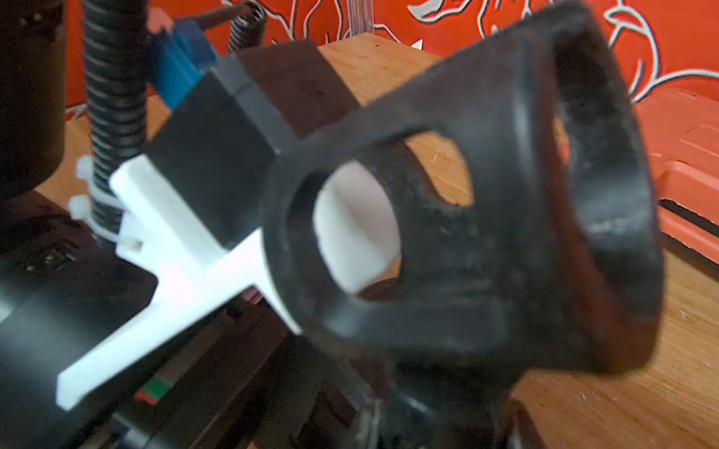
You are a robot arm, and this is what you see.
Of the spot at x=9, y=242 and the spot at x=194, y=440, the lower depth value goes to the spot at x=194, y=440.
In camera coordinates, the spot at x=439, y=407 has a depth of 0.07 m.
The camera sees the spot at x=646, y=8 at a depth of 0.46 m.
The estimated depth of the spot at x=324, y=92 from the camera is 0.09 m.
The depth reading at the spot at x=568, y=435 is 0.24 m.
